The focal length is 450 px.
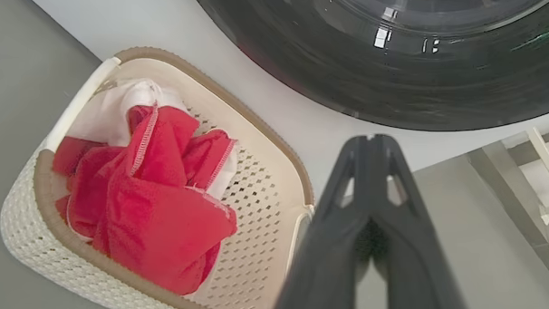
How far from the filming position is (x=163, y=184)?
43.1 cm

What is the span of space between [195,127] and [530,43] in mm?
347

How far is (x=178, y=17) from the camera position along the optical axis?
0.484 metres

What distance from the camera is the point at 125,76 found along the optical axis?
1.567 feet

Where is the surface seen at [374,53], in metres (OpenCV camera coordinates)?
(0.097, -0.098, 0.424)

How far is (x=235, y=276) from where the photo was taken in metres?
0.558

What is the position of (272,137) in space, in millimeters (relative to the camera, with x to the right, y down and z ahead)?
(-2, -21, 538)

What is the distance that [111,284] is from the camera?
15.75 inches

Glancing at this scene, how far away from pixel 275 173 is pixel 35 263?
0.249 metres

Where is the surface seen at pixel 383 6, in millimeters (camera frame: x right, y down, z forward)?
(107, -147, 420)

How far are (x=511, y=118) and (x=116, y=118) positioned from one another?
38.4 centimetres

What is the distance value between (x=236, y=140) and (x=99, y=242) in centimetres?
15.9

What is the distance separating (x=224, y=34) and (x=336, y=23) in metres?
0.118

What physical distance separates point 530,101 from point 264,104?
28.8 centimetres

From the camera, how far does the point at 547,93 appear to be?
0.361 m

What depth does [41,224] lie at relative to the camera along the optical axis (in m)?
0.379

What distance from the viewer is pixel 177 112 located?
1.552 ft

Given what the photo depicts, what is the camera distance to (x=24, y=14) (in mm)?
500
